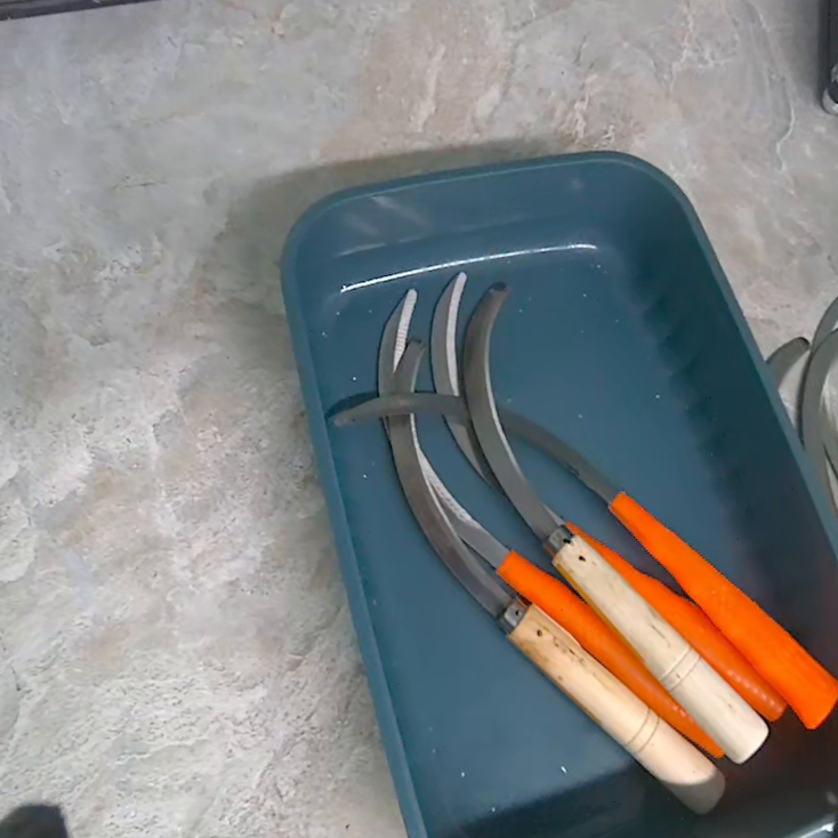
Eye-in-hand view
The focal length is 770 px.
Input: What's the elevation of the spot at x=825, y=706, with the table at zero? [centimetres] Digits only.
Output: 3.6
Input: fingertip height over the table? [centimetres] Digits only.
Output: 31.8
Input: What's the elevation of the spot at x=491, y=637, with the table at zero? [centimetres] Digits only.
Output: 0.0
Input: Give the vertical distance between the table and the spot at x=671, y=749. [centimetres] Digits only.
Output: 1.7
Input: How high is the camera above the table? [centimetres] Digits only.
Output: 42.3
